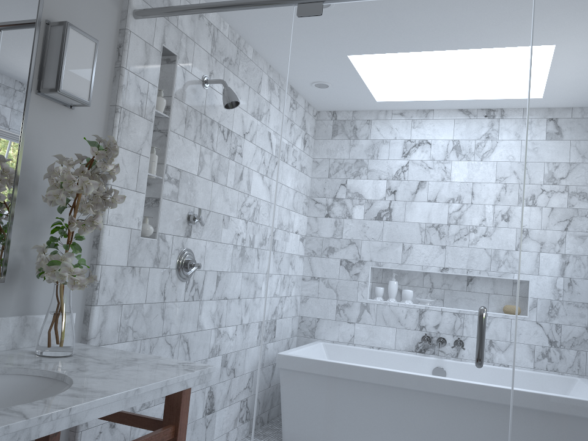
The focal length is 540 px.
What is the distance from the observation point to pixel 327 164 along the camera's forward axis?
269 inches

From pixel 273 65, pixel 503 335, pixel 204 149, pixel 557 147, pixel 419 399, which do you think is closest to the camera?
pixel 419 399

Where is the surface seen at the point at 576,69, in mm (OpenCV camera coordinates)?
(3094, -1659, 5911)

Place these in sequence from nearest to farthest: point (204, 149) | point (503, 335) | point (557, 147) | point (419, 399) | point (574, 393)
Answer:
point (419, 399)
point (574, 393)
point (503, 335)
point (204, 149)
point (557, 147)

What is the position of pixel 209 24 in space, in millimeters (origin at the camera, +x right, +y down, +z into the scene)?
(-1002, -2327, 6437)

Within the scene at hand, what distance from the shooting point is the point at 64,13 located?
6.47 ft

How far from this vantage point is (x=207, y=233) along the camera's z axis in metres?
5.39

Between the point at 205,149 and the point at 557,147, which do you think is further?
the point at 557,147

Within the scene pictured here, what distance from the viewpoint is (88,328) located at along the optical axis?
213 cm

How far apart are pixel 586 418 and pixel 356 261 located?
2669mm

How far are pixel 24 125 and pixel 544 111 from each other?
6.09 metres

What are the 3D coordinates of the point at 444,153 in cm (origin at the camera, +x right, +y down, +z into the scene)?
(180, -81, 647)

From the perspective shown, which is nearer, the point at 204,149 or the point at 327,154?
the point at 204,149

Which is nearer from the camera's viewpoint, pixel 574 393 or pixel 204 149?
pixel 574 393

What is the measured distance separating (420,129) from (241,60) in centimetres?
234

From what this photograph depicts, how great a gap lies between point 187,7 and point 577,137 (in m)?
5.45

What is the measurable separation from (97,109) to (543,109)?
5.74m

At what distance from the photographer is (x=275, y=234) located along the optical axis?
19.6 feet

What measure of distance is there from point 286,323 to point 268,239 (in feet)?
3.01

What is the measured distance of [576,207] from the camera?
5.85 metres

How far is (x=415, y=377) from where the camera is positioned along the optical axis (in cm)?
463

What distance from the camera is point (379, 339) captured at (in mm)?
5605

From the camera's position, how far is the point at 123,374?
5.23 ft
